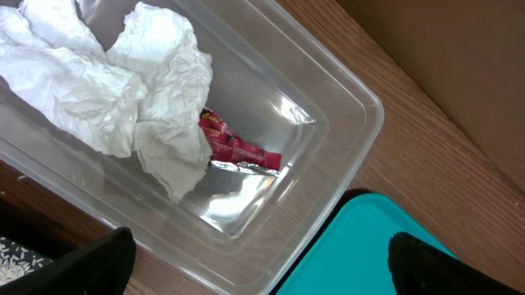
Q1. Give me the side offset to the red sauce packet @ x=234, y=151, measured from the fingertips. In mm, please. Return JSON. Use signs: + is right.
A1. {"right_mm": -27}

Q2. How far ahead along the tool axis is the red sauce packet @ x=234, y=151 from the TCP? In mm, please. Return JSON.
A2. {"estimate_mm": 158}

